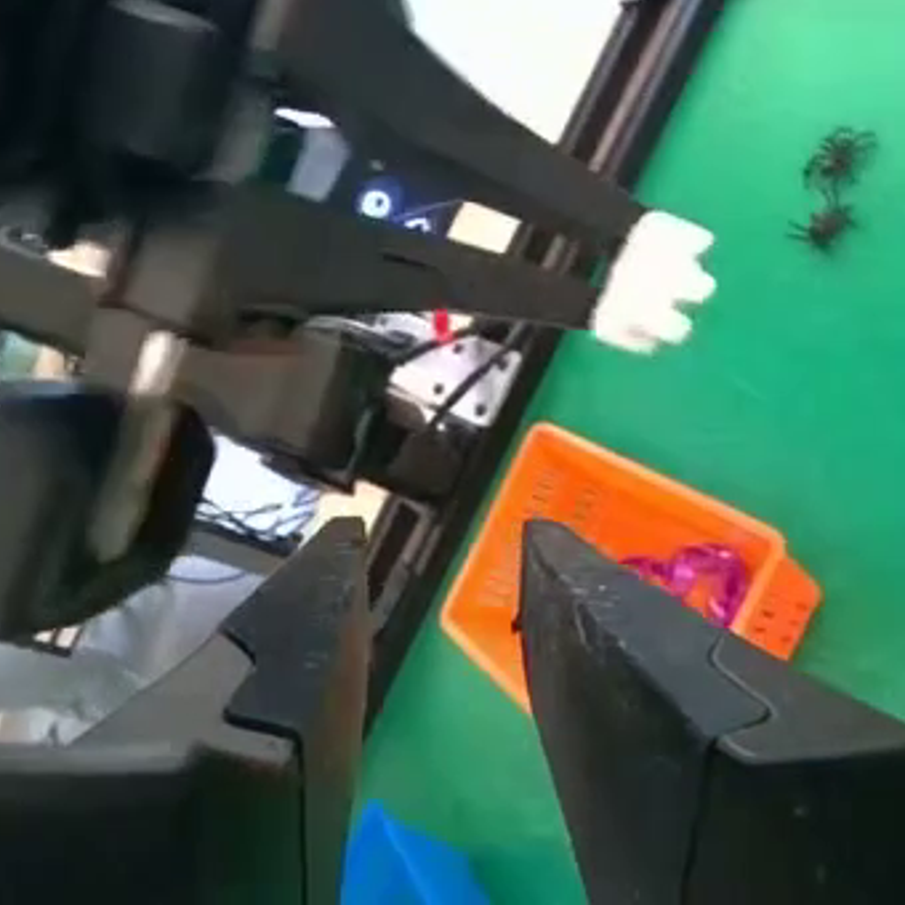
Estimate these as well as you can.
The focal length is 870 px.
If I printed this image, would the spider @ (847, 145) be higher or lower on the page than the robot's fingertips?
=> higher
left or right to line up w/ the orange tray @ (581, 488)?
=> right
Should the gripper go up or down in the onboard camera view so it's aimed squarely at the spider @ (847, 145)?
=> up
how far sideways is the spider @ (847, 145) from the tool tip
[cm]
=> right: 20.9 cm
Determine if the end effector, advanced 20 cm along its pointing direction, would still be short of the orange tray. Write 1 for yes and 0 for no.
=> 1
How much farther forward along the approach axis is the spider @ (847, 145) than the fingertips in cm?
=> 32.9 cm
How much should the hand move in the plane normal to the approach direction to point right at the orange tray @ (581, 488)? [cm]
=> right: 9.0 cm; down: 12.9 cm
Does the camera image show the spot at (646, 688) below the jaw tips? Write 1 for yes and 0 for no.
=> 1
